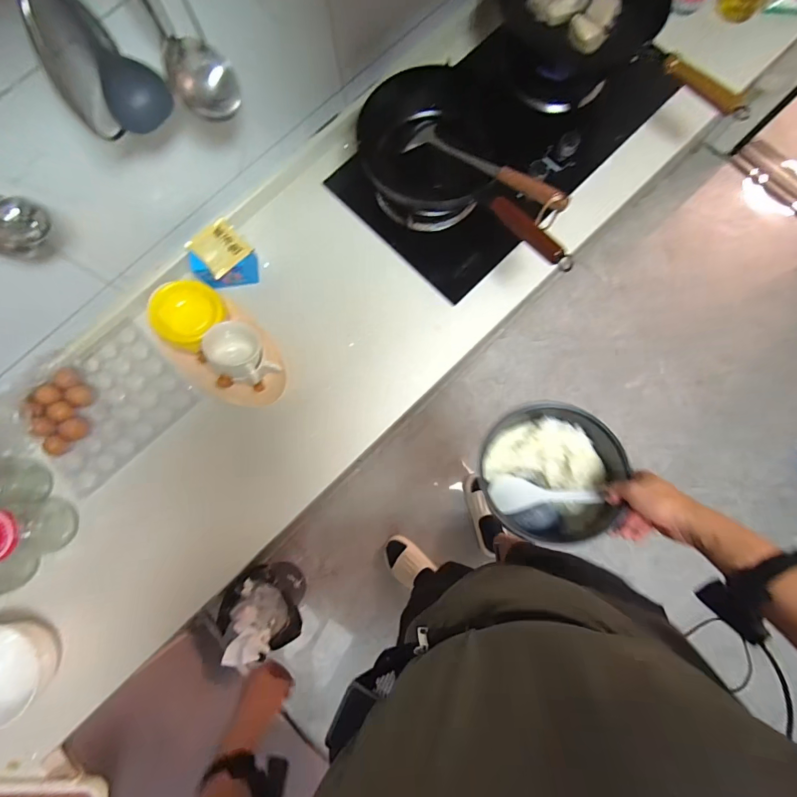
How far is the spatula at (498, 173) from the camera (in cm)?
68.5
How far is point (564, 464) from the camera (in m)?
0.583
